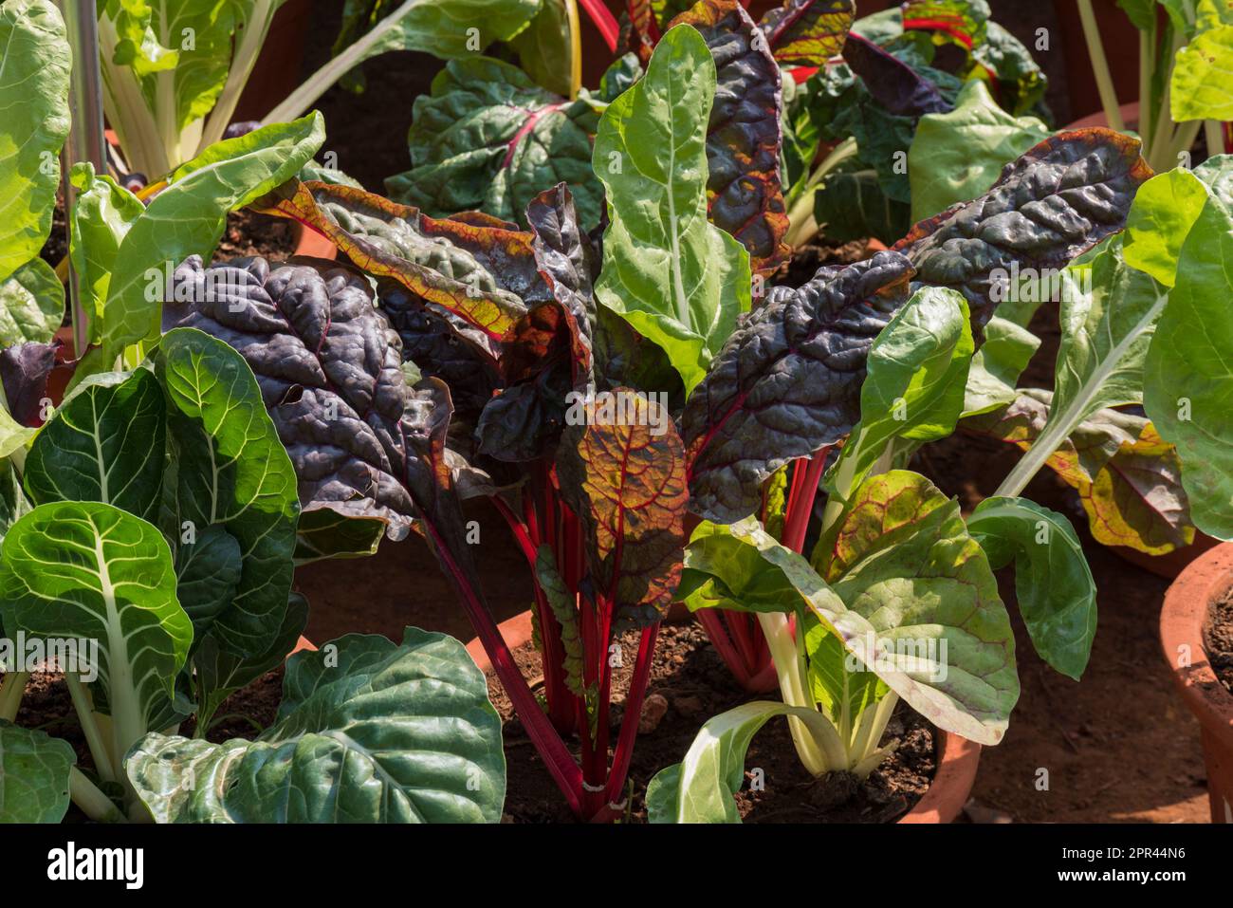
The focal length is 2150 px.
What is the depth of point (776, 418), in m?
1.20
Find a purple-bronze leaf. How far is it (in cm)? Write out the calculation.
Position in the image: (329, 387)
Edge pixels: (196, 257), (465, 547)
Size in the image = √((465 - 196)² + (547 - 257)²) = 396 px
Actual size ≈ 22.2 cm
Depth = focal length · actual size / size in the image = 2150 · 22.2 / 396 = 120.5 cm
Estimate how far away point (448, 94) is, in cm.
175.7
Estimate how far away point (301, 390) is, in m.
1.20
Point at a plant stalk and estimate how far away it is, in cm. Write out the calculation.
Position in the image: (90, 728)
Edge pixels: (70, 673), (111, 781)
Size in the image = √((111 - 70)² + (781 - 673)²) = 116 px
Actual size ≈ 6.7 cm
Depth = focal length · actual size / size in the image = 2150 · 6.7 / 116 = 124.2 cm
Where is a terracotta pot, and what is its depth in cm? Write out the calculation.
Position in the image: (945, 773)
Edge pixels: (471, 640), (966, 788)
Size in the image = √((966 - 471)² + (788 - 640)²) = 517 px
Actual size ≈ 31.4 cm
Depth = focal length · actual size / size in the image = 2150 · 31.4 / 517 = 130.6 cm
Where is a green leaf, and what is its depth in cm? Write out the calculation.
Position in the image: (345, 747)
Edge pixels: (135, 784), (497, 717)
Size in the image = √((497 - 135)² + (784 - 717)²) = 368 px
Actual size ≈ 19.0 cm
Depth = focal length · actual size / size in the image = 2150 · 19.0 / 368 = 111.0 cm
